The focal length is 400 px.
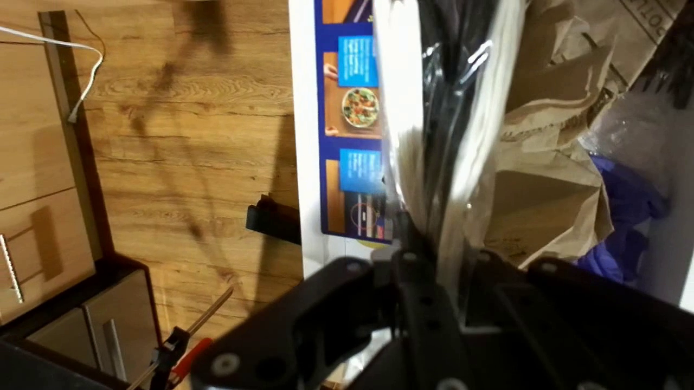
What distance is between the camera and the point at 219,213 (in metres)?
1.290

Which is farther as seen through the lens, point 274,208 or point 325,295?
point 274,208

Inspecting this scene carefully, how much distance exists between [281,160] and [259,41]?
32.9 centimetres

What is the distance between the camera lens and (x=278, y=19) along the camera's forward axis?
1050mm

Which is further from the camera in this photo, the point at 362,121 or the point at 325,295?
the point at 362,121

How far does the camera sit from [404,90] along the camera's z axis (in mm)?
136

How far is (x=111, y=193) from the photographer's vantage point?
1.395 m

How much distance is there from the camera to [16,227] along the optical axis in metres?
1.165

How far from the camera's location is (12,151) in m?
1.152

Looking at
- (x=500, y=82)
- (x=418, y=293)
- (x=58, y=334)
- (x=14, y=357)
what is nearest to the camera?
(x=418, y=293)

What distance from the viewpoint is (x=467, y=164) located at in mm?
128

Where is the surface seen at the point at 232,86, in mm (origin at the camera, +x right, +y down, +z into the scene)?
(-336, -316, 1143)

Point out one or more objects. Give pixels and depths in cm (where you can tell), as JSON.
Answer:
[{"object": "blue printed box", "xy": [352, 136], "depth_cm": 24.0}, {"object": "crumpled brown paper bag", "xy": [547, 211]}, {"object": "clear plastic packet", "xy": [444, 113]}]

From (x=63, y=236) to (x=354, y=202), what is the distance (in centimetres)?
141.3

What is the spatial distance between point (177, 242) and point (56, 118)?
542 millimetres

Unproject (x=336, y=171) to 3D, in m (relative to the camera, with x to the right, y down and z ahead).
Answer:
(-0.008, -0.016, 0.252)

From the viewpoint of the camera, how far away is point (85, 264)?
4.530ft

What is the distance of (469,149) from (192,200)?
1.306m
